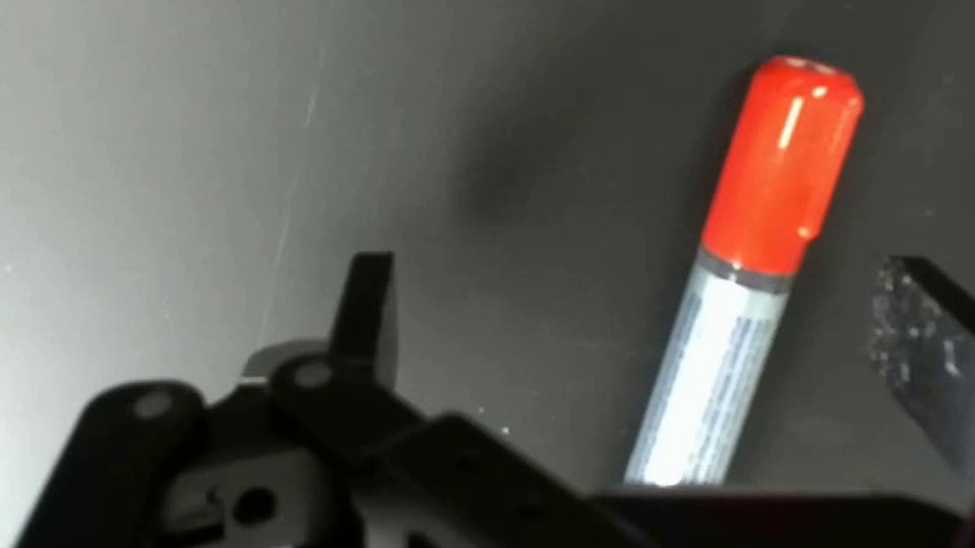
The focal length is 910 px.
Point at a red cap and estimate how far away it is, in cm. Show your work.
Pixel: (805, 98)
Opposite edges: (747, 268), (817, 63)
Apparent size = sqrt((817 - 747)^2 + (268 - 63)^2) = 217 px
Actual size: about 3.8 cm
Distance from the camera = focal length * actual size / apparent size = 910 * 3.8 / 217 = 15.9 cm
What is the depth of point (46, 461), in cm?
18.9
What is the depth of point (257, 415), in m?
0.114
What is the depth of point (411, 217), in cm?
17.4
